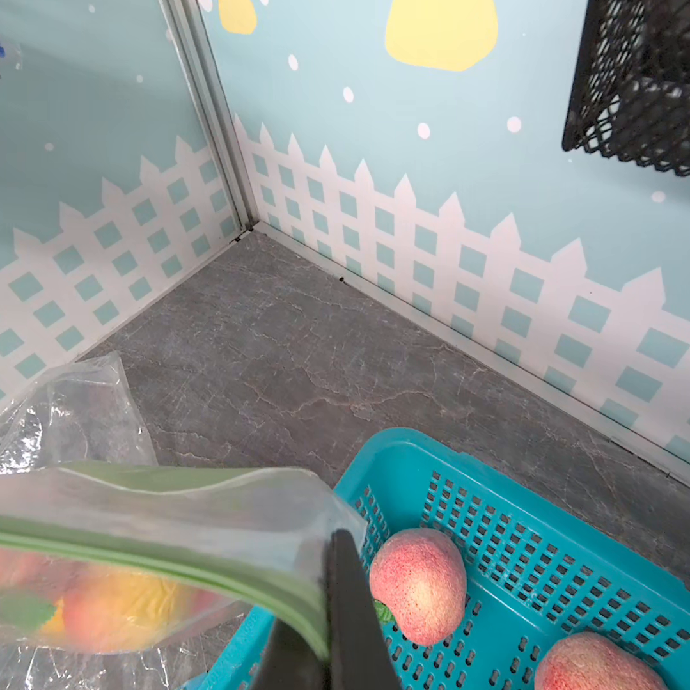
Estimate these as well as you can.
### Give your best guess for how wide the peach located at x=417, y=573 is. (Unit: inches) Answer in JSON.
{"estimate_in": 2.5}

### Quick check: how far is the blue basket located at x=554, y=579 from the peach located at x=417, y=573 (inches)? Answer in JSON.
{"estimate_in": 3.7}

